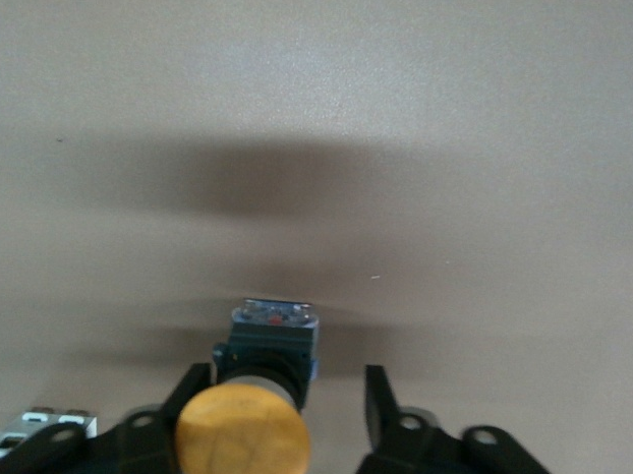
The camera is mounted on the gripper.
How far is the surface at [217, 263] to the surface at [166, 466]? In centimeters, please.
9.6 cm

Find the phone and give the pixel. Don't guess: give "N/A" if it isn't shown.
N/A

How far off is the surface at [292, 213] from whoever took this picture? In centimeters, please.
17.0 cm

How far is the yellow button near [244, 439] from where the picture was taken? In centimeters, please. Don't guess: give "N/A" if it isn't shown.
10.6 cm

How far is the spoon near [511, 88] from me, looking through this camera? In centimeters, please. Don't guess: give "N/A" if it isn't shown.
N/A

